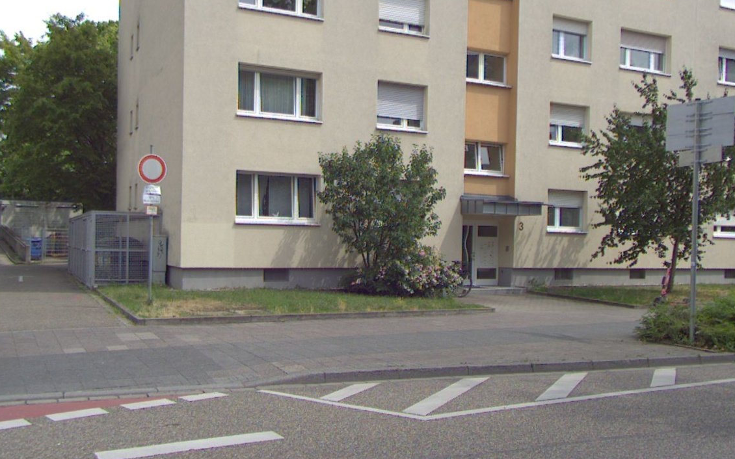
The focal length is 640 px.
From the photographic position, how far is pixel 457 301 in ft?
48.5

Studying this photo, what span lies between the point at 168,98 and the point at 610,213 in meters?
13.3

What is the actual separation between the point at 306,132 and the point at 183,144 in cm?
350

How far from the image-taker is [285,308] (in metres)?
12.2

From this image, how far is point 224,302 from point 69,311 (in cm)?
308

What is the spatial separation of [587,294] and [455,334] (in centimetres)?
972

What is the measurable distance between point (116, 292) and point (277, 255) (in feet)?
16.5

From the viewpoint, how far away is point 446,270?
16555 millimetres

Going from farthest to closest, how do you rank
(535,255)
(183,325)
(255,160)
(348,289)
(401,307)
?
1. (535,255)
2. (255,160)
3. (348,289)
4. (401,307)
5. (183,325)

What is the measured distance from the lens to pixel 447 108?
2014 cm

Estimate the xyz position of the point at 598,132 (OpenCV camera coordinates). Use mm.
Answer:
(7752, -3182, 23242)

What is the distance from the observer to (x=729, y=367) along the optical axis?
9098mm

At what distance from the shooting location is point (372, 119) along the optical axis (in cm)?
1887

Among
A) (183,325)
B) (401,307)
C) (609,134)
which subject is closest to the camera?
(183,325)

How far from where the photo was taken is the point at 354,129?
18.6 meters

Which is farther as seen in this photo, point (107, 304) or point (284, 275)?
point (284, 275)

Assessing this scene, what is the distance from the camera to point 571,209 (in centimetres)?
2332

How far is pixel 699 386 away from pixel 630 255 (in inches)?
521

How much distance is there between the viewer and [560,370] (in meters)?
8.29

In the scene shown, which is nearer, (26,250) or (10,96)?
(10,96)

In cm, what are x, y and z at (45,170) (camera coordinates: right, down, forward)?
(-1363, -242, 2569)

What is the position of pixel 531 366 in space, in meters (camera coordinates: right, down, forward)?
(2.08, 1.70, 8.63)

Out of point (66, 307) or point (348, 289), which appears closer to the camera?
point (66, 307)
